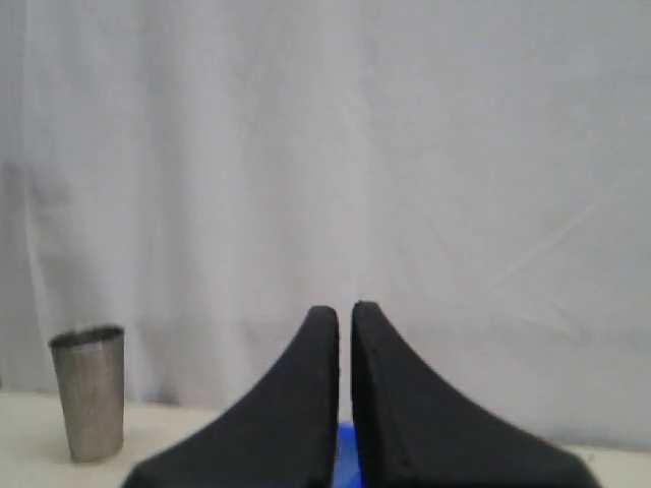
For my depth test, please say which of the spot at pixel (x=89, y=50) and the cup located at (x=92, y=406) is the farther object.
=> the spot at pixel (x=89, y=50)
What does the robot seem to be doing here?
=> It seems to be reaching its gripper toward something blue on the table.
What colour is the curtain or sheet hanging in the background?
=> It is a pale greyish white.
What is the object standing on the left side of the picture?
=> It is a metal cup or tumbler.
Depth reading at the spot at pixel (x=529, y=110)? Answer in m.
=> 0.614 m
Is the gap between the camera and the spot at pixel (x=223, y=210) smaller than 0.3 m? Yes or no?
=> no
